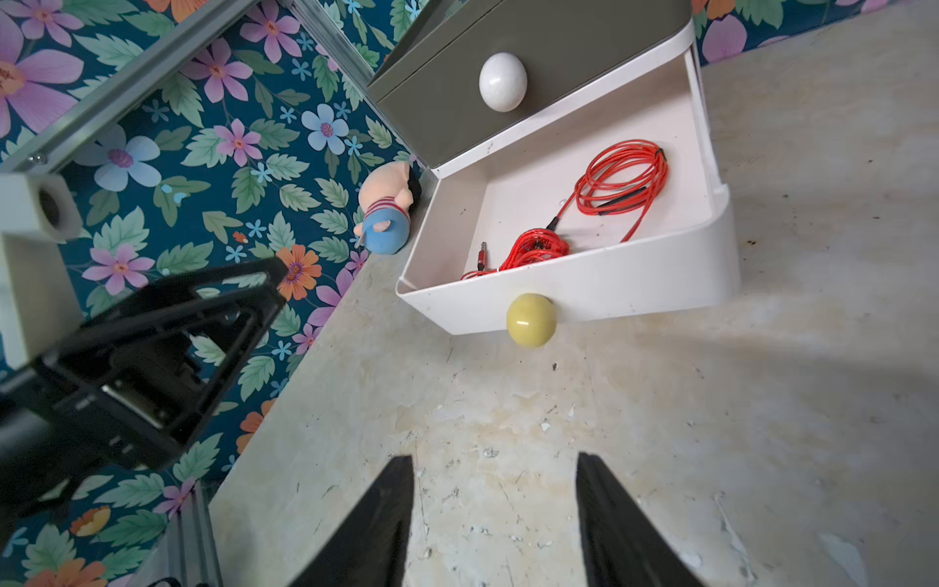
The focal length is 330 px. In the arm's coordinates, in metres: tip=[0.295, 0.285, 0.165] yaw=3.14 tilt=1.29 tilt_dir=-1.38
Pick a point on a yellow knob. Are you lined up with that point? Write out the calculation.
Yellow knob: pixel (533, 314)
Spot straight below the gripper: (638, 549)
Gap right in the image: about 0.003 m
Gap up in the image: about 0.082 m
Image right, in the arm's axes = (cos(yaw), sin(yaw)) = (cos(3.14), sin(3.14)) = (-1.000, 0.002)
Image up, in the arm's axes = (-sin(yaw), cos(yaw)) = (-0.002, -1.000)
Move = gap right * image right + gap up * image up = 0.003 * (-1.000, 0.002) + 0.082 * (-0.002, -1.000) = (-0.003, -0.082) m
Goal = tip + move = (0.295, 0.285) + (-0.003, -0.082) = (0.292, 0.203) m
Length of the move = sqrt((-0.003)^2 + (-0.082)^2) = 0.082 m
Lined up (within 0.02 m)? 0.082 >= 0.02, so no
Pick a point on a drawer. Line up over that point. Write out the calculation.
Drawer: pixel (569, 39)
Spot straight below the gripper: (638, 549)
Gap right in the image: about 0.071 m (measured in the arm's xy plane; from this camera angle, the point appears left of the landing spot)
Gap up in the image: about 0.188 m
Image right, in the arm's axes = (cos(yaw), sin(yaw)) = (cos(3.14), sin(3.14)) = (-1.000, 0.002)
Image up, in the arm's axes = (-sin(yaw), cos(yaw)) = (-0.002, -1.000)
Move = gap right * image right + gap up * image up = 0.071 * (-1.000, 0.002) + 0.188 * (-0.002, -1.000) = (-0.071, -0.188) m
Goal = tip + move = (0.295, 0.285) + (-0.071, -0.188) = (0.224, 0.097) m
Length of the move = sqrt((-0.071)^2 + (-0.188)^2) = 0.201 m
Lined up before moving (within 0.02 m)? 0.201 >= 0.02, so no
